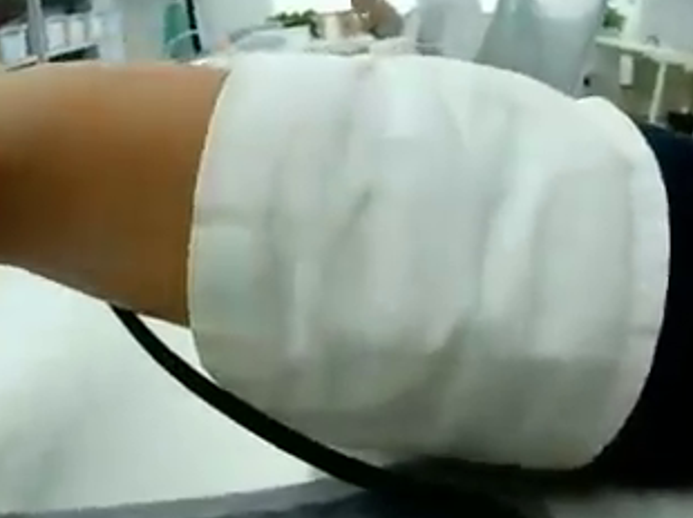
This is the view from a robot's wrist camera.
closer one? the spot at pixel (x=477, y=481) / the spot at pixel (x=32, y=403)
The spot at pixel (x=477, y=481).
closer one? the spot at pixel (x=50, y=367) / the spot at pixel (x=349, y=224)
The spot at pixel (x=349, y=224).
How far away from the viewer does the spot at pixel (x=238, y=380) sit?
100 mm.
